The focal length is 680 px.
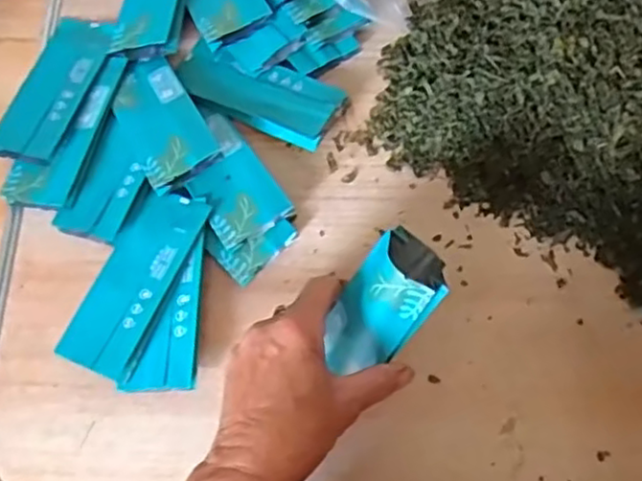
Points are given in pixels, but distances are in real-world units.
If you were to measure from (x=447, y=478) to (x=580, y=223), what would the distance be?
198 millimetres

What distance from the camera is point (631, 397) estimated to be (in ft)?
1.461

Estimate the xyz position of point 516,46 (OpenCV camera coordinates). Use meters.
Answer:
(0.139, -0.137, 0.484)

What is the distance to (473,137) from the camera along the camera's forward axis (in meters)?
0.487

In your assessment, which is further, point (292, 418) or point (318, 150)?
point (318, 150)

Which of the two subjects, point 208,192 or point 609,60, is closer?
point 609,60

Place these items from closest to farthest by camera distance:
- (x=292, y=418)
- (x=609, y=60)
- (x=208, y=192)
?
1. (x=292, y=418)
2. (x=609, y=60)
3. (x=208, y=192)

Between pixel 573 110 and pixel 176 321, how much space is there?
29.5 centimetres

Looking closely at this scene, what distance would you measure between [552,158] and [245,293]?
232mm

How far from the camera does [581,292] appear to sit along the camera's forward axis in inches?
18.48

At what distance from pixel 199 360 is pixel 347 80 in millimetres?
242

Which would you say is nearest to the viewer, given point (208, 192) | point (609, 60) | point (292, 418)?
point (292, 418)

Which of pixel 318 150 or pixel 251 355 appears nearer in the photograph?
pixel 251 355

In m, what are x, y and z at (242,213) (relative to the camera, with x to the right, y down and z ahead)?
(-0.055, -0.019, 0.479)

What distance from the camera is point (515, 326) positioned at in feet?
1.512

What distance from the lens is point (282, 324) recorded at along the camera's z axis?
36.3 centimetres

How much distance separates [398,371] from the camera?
0.398 m

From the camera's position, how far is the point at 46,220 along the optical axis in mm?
501

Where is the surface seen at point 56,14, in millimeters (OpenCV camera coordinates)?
(-219, -187, 566)

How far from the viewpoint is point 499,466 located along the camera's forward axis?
433 millimetres

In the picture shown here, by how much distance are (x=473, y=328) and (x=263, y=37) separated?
27.1cm

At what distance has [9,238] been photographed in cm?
49.7

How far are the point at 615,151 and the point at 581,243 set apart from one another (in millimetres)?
80
